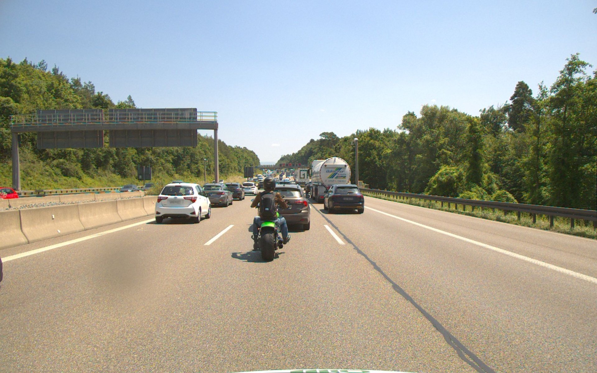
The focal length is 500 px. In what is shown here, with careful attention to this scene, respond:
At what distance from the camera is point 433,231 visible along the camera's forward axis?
55.0ft

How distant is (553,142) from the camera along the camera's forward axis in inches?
1686

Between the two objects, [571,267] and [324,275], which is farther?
[571,267]

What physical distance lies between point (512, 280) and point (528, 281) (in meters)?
0.24

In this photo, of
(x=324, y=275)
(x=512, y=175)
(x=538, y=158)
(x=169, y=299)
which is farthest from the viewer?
(x=512, y=175)

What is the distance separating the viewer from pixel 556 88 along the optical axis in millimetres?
35238

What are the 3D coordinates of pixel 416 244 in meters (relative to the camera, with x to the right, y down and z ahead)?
(2.95, 1.51, 13.07)

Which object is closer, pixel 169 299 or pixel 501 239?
pixel 169 299

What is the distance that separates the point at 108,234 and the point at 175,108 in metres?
41.8

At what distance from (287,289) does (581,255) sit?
7571 millimetres

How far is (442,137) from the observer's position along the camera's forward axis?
7177 centimetres

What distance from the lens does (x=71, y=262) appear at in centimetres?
975

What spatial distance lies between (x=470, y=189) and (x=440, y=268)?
1859 inches

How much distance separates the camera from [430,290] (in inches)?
288

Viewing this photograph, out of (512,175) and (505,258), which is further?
(512,175)

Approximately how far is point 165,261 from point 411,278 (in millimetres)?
4834

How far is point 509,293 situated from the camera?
7250 mm

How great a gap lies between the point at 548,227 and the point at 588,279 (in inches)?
443

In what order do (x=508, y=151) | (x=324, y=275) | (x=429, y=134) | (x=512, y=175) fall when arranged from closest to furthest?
(x=324, y=275) → (x=512, y=175) → (x=508, y=151) → (x=429, y=134)

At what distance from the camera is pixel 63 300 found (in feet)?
21.9

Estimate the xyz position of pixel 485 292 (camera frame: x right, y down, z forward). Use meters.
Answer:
(2.67, 1.52, 7.34)

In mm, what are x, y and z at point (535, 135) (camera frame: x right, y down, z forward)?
(18806, -3737, 40663)

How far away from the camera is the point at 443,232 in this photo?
53.2 ft
